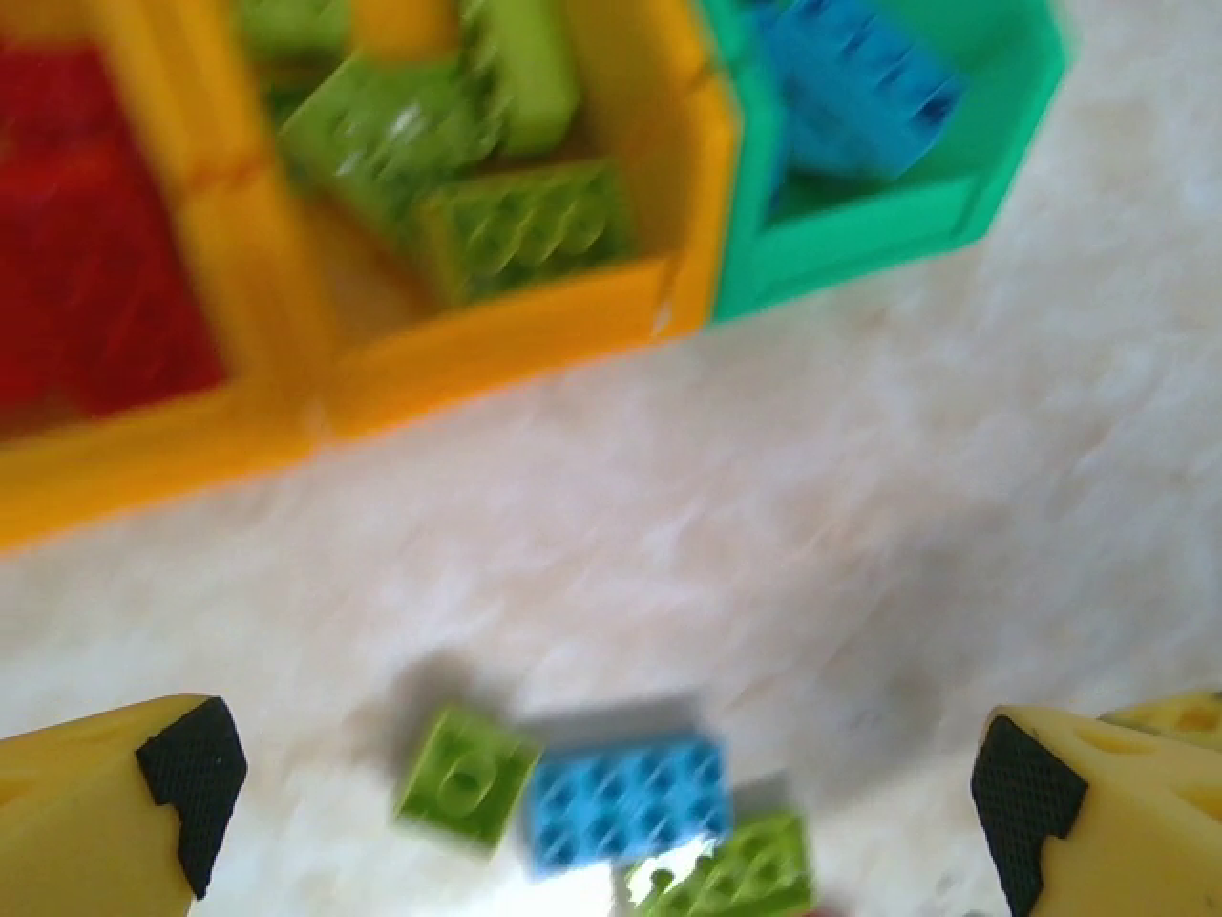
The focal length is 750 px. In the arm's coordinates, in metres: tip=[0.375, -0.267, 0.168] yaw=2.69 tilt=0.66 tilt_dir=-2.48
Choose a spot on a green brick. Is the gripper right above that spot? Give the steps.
Green brick: at (472, 768)
Going straight down, the gripper lands at: (444, 633)
Gap right in the image: about 0.005 m
Gap up in the image: about -0.036 m
Image right, in the arm's axes = (cos(yaw), sin(yaw)) = (cos(2.69), sin(2.69)) = (-0.900, 0.436)
Image up, in the arm's axes = (-sin(yaw), cos(yaw)) = (-0.436, -0.900)
Move = gap right * image right + gap up * image up = 0.005 * (-0.900, 0.436) + (-0.036) * (-0.436, -0.900) = (0.011, 0.035) m
Goal = tip + move = (0.375, -0.267) + (0.011, 0.035) = (0.386, -0.232) m
Distance to move = sqrt(0.011^2 + 0.035^2) = 0.037 m
Lined up (within 0.02 m)? 0.037 >= 0.02, so no
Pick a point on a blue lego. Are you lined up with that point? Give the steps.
Blue lego: at (625, 803)
Going straight down, the gripper lands at: (444, 633)
Gap right in the image: about 0.053 m
Gap up in the image: about -0.051 m
Image right, in the arm's axes = (cos(yaw), sin(yaw)) = (cos(2.69), sin(2.69)) = (-0.900, 0.436)
Image up, in the arm's axes = (-sin(yaw), cos(yaw)) = (-0.436, -0.900)
Move = gap right * image right + gap up * image up = 0.053 * (-0.900, 0.436) + (-0.051) * (-0.436, -0.900) = (-0.025, 0.069) m
Goal = tip + move = (0.375, -0.267) + (-0.025, 0.069) = (0.350, -0.198) m
Distance to move = sqrt((-0.025)^2 + 0.069^2) = 0.073 m
Lined up (within 0.02 m)? 0.073 >= 0.02, so no
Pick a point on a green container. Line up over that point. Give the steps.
Green container: at (829, 230)
Going straight down, the gripper lands at: (444, 633)
Gap right in the image: about 0.108 m
Gap up in the image: about 0.126 m
Image right, in the arm's axes = (cos(yaw), sin(yaw)) = (cos(2.69), sin(2.69)) = (-0.900, 0.436)
Image up, in the arm's axes = (-sin(yaw), cos(yaw)) = (-0.436, -0.900)
Move = gap right * image right + gap up * image up = 0.108 * (-0.900, 0.436) + 0.126 * (-0.436, -0.900) = (-0.152, -0.066) m
Goal = tip + move = (0.375, -0.267) + (-0.152, -0.066) = (0.223, -0.333) m
Distance to move = sqrt((-0.152)^2 + (-0.066)^2) = 0.166 m
Lined up before the move (within 0.02 m)? 0.166 >= 0.02, so no
